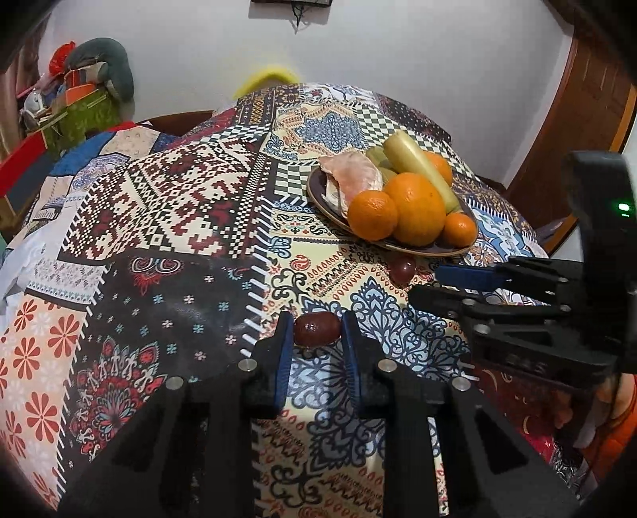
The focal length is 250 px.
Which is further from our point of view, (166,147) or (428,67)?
(428,67)

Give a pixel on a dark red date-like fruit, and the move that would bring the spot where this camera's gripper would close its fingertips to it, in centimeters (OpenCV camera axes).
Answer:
(317,328), offset (-0.1, 0.1, -1.1)

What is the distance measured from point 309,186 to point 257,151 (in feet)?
0.388

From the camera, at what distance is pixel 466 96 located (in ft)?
3.849

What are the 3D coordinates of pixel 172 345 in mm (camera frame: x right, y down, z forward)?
(-81, 49, 111)

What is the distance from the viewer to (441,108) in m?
1.266

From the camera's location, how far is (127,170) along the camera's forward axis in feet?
0.711

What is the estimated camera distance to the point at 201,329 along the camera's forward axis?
0.407ft

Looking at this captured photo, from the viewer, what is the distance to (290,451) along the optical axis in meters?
0.090

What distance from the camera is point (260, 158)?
284 millimetres

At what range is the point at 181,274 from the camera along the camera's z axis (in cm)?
14.6

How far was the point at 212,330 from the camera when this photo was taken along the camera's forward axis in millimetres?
126

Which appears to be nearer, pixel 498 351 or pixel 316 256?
pixel 498 351

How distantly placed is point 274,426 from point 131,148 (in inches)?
34.10

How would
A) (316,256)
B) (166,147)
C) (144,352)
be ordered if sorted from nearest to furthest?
(144,352), (316,256), (166,147)

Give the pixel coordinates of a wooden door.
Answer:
(577, 119)

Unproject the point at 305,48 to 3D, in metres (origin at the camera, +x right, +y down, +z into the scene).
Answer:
(-0.075, -1.112, 0.954)

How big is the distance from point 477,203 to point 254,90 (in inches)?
51.18

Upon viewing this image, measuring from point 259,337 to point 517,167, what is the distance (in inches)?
97.79
